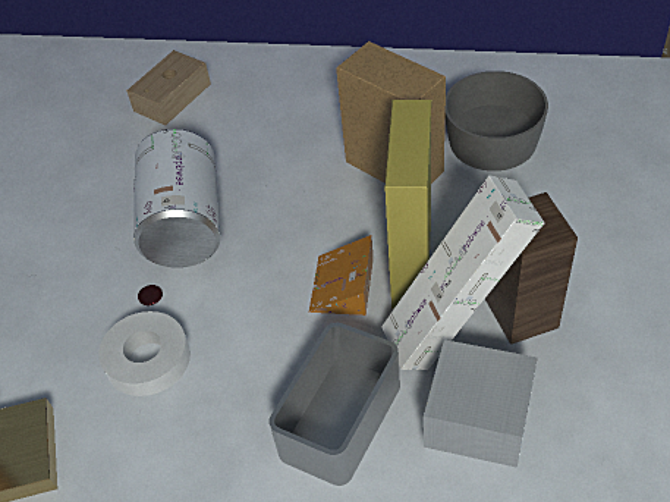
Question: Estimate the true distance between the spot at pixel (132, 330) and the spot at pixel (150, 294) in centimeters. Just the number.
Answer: 5.4

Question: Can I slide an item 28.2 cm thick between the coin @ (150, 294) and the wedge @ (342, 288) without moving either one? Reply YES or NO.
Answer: NO

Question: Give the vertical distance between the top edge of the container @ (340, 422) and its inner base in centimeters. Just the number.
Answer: 4.6

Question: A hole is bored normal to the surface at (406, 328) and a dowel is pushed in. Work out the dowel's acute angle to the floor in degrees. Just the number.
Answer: 32

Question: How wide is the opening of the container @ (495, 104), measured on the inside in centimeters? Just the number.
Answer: 9.2

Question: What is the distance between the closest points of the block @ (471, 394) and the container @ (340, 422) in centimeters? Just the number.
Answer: 3.0

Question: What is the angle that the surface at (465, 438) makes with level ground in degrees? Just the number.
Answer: 90

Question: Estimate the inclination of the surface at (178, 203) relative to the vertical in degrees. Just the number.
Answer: 76

